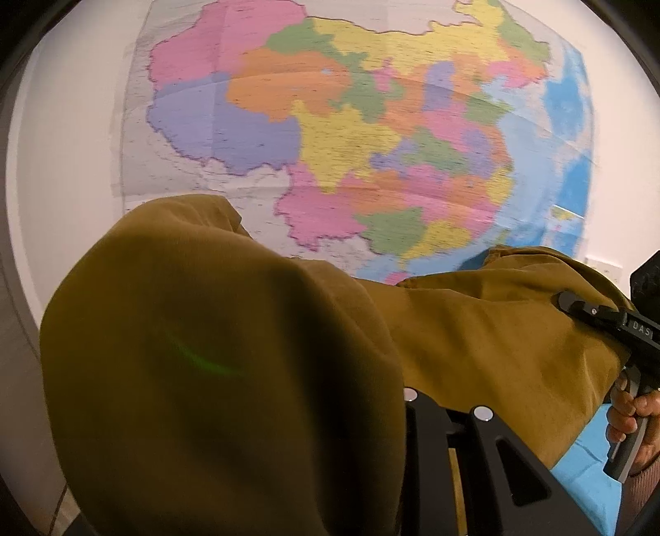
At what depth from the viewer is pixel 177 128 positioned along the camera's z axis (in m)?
0.275

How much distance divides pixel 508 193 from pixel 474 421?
0.366 metres

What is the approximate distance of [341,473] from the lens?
62 mm

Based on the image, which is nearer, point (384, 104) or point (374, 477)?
point (374, 477)

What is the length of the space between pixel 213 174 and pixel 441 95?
332mm

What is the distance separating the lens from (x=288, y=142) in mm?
290

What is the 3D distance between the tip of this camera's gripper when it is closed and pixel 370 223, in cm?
24.5

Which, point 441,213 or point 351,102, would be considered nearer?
point 351,102

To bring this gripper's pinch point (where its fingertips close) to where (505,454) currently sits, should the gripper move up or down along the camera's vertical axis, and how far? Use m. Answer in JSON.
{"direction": "down", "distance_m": 0.021}

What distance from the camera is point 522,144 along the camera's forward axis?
10.18 inches

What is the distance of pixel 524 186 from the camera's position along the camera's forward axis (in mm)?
290

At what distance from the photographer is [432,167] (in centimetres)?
29.5

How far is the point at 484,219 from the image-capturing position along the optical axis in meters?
0.322

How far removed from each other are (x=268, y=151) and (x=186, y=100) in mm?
163

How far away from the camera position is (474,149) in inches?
10.85

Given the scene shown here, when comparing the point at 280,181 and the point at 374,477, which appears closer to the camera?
the point at 374,477

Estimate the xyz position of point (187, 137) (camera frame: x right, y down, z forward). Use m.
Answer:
(-0.208, -0.214, 0.283)

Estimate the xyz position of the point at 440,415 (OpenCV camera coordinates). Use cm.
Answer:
(3.9, 4.6, 7.6)

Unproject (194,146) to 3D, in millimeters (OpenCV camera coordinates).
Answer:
(-194, -198, 291)

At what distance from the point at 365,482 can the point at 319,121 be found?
34.3 centimetres

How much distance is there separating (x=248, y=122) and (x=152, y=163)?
17.5cm

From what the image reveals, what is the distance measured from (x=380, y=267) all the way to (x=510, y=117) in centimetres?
31.7

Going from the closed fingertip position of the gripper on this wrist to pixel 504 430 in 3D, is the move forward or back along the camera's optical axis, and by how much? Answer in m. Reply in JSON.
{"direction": "back", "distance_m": 0.068}

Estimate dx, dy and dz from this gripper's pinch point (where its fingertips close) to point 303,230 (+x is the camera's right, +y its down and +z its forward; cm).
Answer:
(-3.7, -11.0, 21.6)

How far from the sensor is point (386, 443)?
0.206ft
